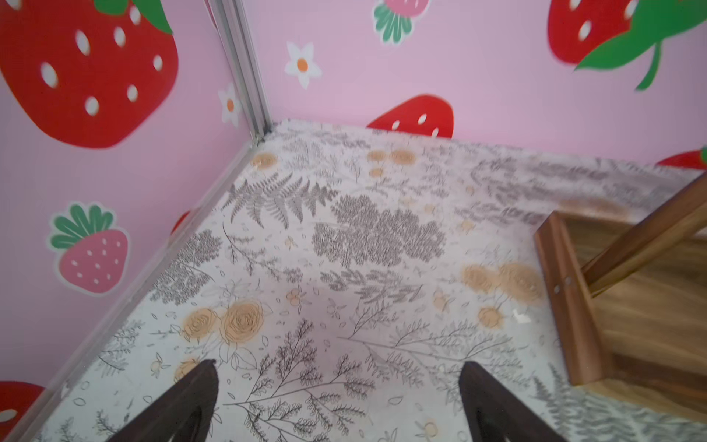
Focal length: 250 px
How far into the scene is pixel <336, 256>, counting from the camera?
264 mm

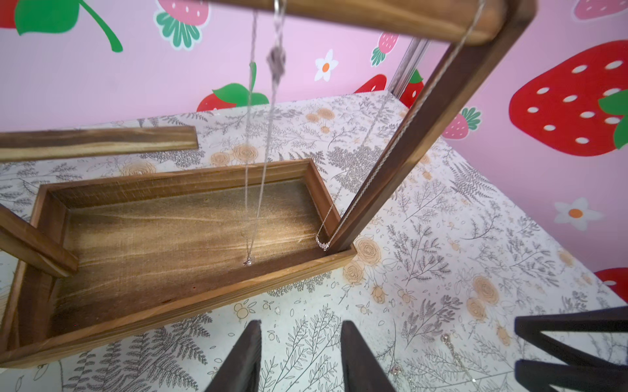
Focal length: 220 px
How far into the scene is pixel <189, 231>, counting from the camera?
253 mm

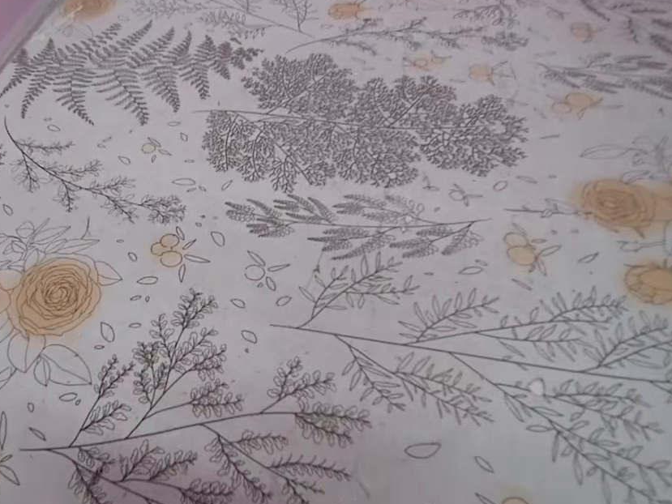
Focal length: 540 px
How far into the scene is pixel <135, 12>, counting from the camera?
343 mm

